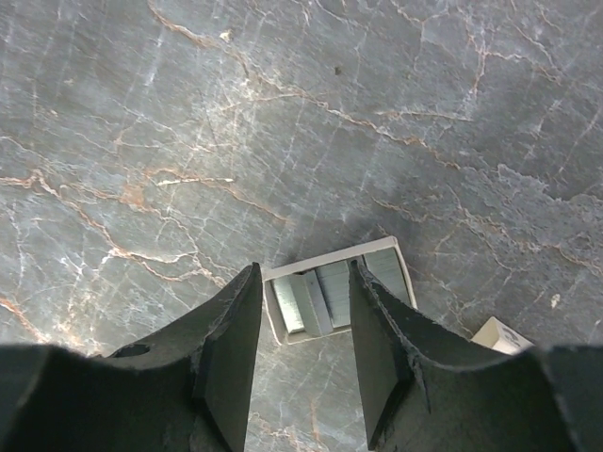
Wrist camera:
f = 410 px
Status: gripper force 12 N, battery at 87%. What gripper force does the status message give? The gripper force is given as 12 N.
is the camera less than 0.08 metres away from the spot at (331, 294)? No
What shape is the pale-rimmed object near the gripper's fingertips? It is a rectangle with rounded corners.
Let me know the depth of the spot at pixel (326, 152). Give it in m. Maybe 0.162 metres.
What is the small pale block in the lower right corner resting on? It is resting on the grey, veined stone-like surface.
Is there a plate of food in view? No, there isn't.
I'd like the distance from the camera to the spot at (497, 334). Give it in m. Looks like 0.156 metres.
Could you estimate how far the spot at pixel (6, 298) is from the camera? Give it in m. It's about 0.197 metres away.
